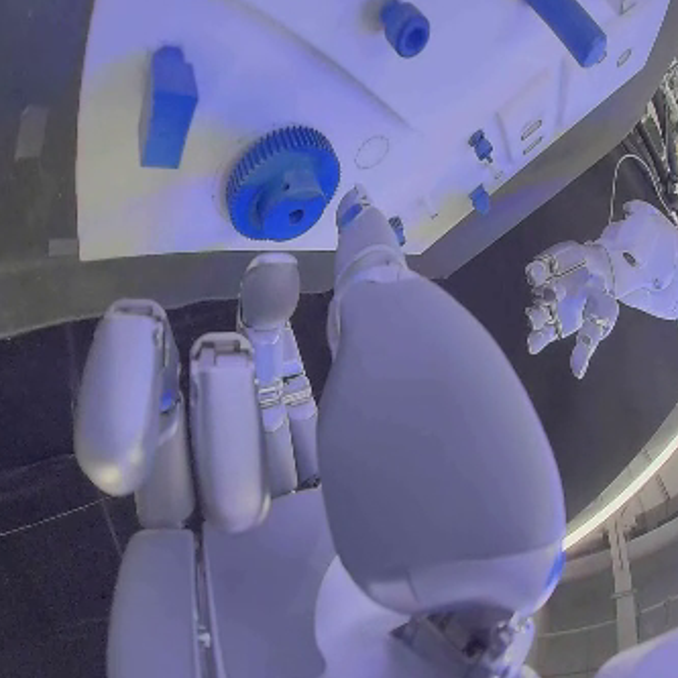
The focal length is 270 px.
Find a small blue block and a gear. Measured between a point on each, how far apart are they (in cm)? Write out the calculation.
Small blue block: at (167, 104), depth ≈ 5.2 cm
Gear: at (281, 182), depth ≈ 11.5 cm
Difference in the image plane ≈ 1.8 cm
Depth difference = 11.5 - 5.2 = 6.3 cm
Straight-line distance = √(difference in the image plane² + depth difference²) = √(1.8² + 6.3²) = 6.6 cm
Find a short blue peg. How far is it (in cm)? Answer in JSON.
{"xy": [406, 27], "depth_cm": 6.3}
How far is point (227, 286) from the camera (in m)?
0.197
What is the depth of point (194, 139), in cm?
9.0
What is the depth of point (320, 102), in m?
0.106
